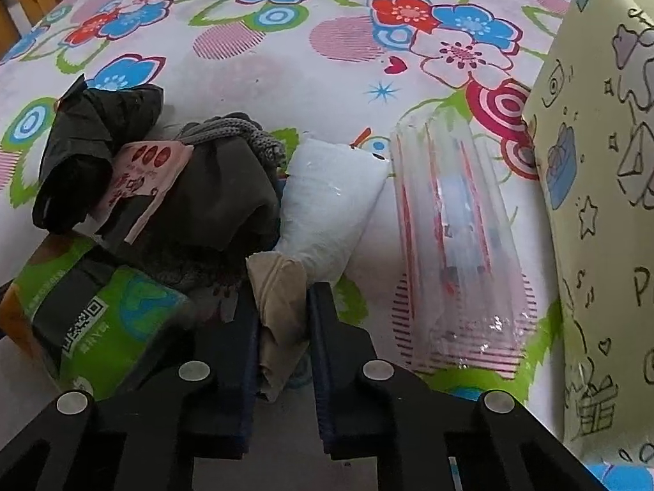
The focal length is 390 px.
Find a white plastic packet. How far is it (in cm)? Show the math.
Pixel: (334, 186)
Edges: (283, 194), (363, 228)
Size in the image = √((363 - 283)² + (228 - 194)²) = 87 px
True size ≈ 3.0 cm
Depth = focal length × true size / size in the image = 390 × 3.0 / 87 = 13.4 cm
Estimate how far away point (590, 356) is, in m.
0.085
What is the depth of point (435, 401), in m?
0.069
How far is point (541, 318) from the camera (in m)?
0.119
